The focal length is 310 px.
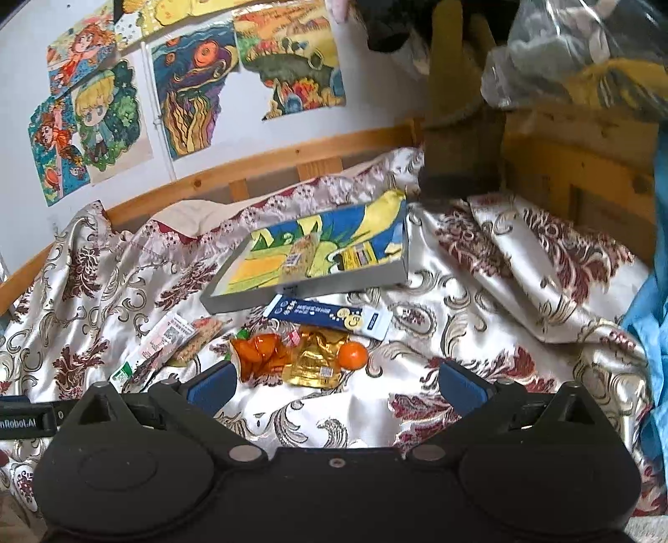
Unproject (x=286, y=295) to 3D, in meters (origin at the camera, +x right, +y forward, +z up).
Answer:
(-0.078, 0.462, -0.011)

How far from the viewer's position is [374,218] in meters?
0.603

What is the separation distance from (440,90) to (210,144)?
0.653 metres

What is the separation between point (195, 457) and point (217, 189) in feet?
2.770

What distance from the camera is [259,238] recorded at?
0.693 metres

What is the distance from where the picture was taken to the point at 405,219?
50.9cm

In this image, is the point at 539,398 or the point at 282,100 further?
the point at 282,100

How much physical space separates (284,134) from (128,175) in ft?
1.652

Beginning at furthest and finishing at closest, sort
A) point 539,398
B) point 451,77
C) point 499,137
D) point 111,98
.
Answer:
point 111,98 → point 499,137 → point 451,77 → point 539,398

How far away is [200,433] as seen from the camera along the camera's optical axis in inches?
2.38

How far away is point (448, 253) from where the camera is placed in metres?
0.461

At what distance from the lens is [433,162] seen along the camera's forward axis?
449 millimetres

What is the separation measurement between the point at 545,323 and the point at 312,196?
0.585 meters

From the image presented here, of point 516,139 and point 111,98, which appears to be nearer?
point 516,139

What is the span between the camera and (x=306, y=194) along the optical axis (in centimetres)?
71.9

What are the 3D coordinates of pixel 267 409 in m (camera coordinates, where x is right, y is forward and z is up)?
(-0.076, 0.314, -0.130)

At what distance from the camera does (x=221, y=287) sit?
1.875 ft

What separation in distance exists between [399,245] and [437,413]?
306 millimetres

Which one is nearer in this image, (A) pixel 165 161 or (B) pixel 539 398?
(B) pixel 539 398

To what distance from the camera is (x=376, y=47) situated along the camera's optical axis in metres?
0.429

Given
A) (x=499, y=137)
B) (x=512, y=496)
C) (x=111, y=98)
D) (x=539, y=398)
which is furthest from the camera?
(x=111, y=98)

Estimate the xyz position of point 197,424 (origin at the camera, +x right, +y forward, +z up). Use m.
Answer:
(-0.033, 0.064, -0.032)

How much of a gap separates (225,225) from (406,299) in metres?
0.511
